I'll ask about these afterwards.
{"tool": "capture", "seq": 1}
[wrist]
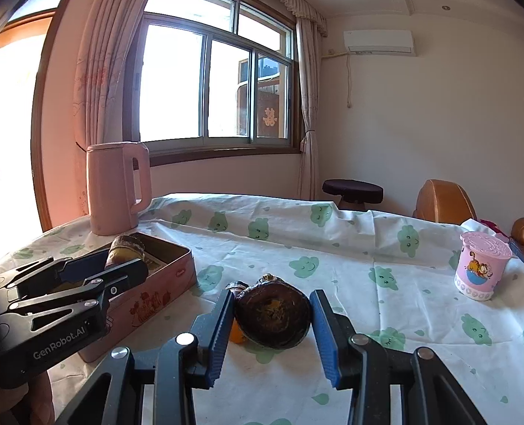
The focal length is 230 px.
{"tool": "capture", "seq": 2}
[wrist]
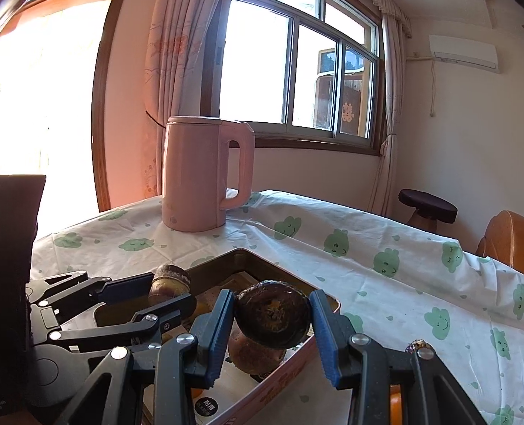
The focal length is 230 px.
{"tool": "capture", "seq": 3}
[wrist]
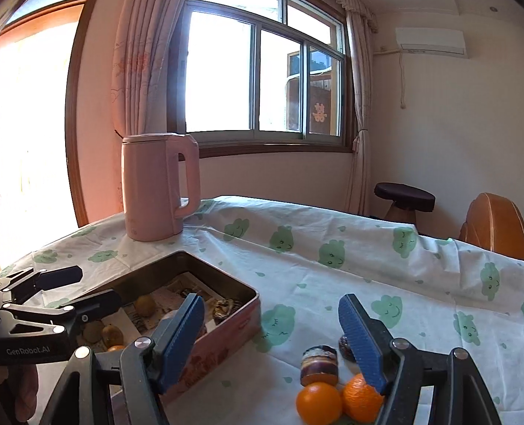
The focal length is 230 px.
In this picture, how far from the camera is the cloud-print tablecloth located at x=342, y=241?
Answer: 0.350 m
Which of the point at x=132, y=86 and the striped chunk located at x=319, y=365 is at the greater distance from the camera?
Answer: the point at x=132, y=86
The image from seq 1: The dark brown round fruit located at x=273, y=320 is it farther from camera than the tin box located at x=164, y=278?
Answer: no
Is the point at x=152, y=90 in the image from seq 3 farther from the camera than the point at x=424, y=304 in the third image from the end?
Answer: yes
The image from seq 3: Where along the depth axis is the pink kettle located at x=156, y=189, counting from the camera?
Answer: 0.414 m
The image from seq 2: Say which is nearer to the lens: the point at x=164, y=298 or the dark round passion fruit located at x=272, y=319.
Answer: the dark round passion fruit located at x=272, y=319
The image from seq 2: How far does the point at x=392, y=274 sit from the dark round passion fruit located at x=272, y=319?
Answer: 0.294 m
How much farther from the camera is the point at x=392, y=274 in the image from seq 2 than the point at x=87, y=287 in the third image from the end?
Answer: 0.212 m
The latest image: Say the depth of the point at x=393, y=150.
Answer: 2.082 m
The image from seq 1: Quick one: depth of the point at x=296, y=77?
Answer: 2.153 m
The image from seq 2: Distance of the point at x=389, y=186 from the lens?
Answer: 2.058 m
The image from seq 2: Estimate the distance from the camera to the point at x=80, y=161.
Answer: 0.805 m
